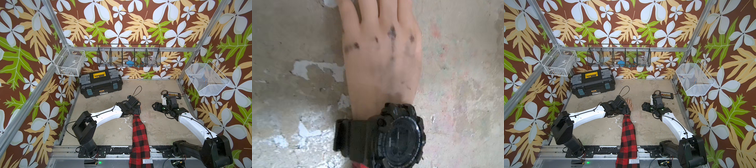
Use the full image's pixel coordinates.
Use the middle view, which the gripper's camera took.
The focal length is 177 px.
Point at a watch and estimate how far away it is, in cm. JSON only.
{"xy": [393, 142], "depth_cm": 13.5}
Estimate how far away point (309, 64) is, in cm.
16.8
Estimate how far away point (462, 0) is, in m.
0.246
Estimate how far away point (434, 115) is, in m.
0.229
